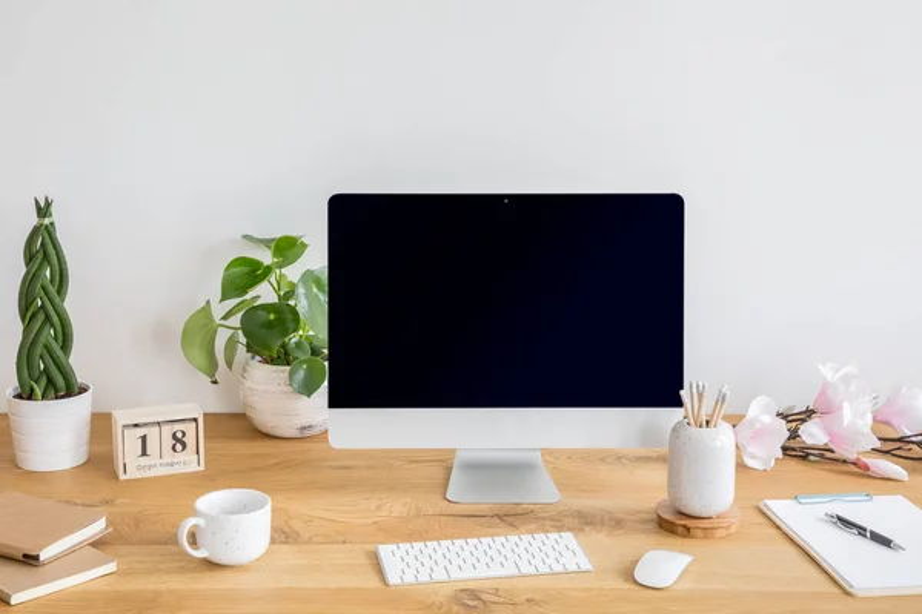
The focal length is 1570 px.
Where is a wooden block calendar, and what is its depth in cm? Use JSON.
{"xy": [157, 441], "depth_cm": 235.8}
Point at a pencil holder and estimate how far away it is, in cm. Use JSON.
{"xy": [701, 468], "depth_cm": 214.6}
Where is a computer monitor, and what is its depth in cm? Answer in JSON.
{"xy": [506, 329], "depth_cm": 228.1}
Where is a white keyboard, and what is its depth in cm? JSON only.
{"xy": [481, 557], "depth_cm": 205.6}
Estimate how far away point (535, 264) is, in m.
2.27
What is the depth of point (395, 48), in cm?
257.1
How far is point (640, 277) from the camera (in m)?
2.28
